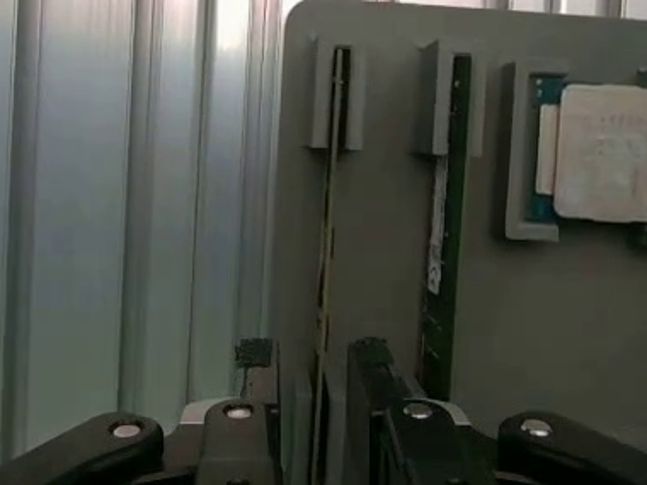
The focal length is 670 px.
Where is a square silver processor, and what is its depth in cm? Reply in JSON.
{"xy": [615, 169], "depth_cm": 21.1}
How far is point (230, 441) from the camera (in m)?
0.098
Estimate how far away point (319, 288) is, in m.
0.213
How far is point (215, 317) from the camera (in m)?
0.230
